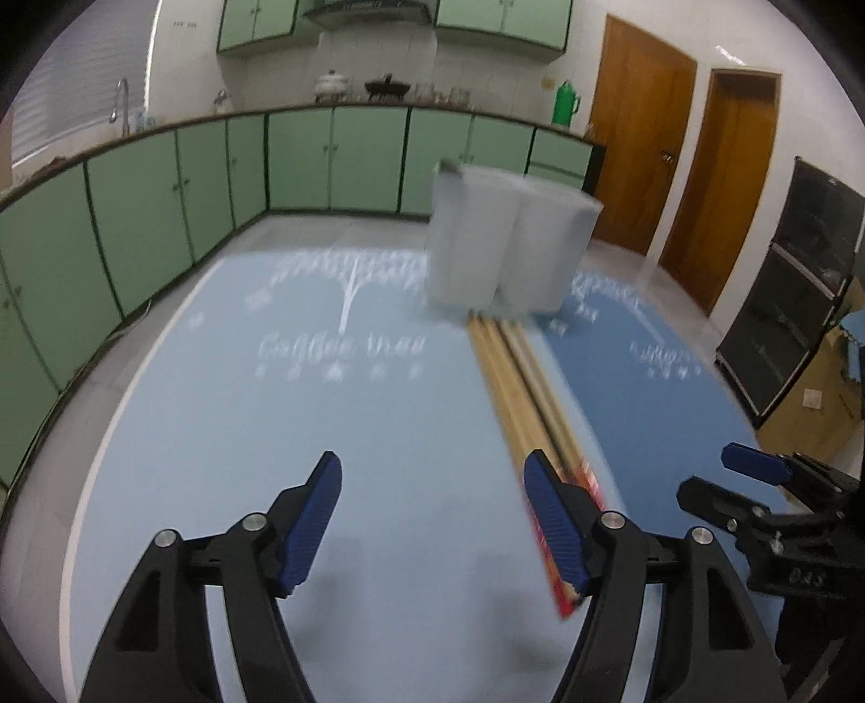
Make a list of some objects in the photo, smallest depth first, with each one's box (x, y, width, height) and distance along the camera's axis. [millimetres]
1. white plastic container: [427, 167, 95, 144]; 242 mm
2. white plastic container: [499, 176, 104, 138]; 253 mm
3. green cabinet: [176, 121, 58, 140]; 1048 mm
4. green cabinet: [227, 116, 40, 111]; 1358 mm
5. green thermos: [551, 81, 30, 46]; 1381 mm
6. green cabinet: [467, 117, 67, 57]; 1585 mm
7. green cabinet: [401, 109, 71, 106]; 1587 mm
8. green cabinet: [268, 108, 65, 101]; 1605 mm
9. green cabinet: [330, 107, 77, 106]; 1655 mm

